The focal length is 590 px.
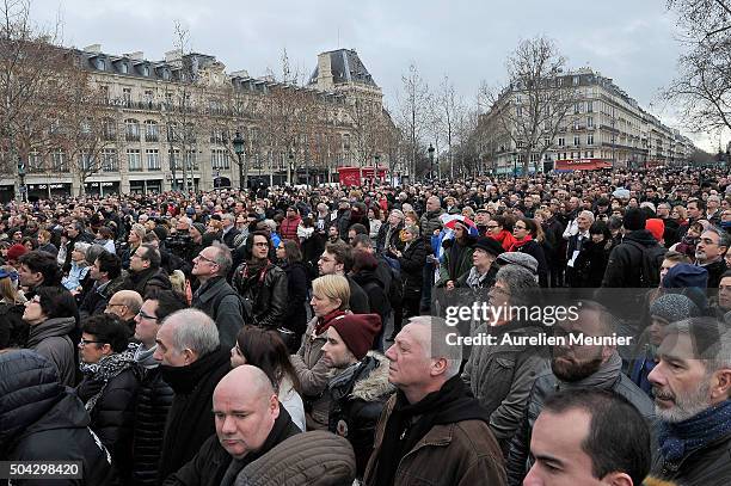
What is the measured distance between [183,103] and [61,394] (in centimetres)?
3330

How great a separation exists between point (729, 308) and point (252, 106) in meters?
52.0

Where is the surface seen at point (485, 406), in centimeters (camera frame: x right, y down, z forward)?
(68, 92, 330)

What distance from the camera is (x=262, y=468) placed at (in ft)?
7.27

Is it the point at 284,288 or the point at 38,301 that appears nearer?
the point at 38,301

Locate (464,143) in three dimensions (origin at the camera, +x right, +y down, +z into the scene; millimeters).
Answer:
(10310, -10373, 61281)

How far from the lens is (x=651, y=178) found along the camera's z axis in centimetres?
3158

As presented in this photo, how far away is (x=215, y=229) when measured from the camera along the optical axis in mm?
10492

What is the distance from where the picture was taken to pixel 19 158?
94.6 feet

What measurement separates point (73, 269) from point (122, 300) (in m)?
3.79

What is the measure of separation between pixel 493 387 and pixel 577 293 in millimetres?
732

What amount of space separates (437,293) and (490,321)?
11.1 feet

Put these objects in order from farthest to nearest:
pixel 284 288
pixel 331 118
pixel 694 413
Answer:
pixel 331 118 > pixel 284 288 > pixel 694 413

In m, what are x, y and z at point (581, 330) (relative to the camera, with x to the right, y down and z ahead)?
(1.04, 0.42, 2.82)

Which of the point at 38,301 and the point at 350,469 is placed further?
the point at 38,301

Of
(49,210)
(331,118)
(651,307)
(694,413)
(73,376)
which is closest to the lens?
(694,413)

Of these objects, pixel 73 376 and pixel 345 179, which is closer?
pixel 73 376

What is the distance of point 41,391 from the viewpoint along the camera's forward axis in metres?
2.63

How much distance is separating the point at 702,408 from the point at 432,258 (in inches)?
255

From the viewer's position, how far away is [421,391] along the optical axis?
2.65m

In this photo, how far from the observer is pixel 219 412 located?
253 cm

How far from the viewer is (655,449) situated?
7.45 feet

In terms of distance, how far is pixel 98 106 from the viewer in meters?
40.8
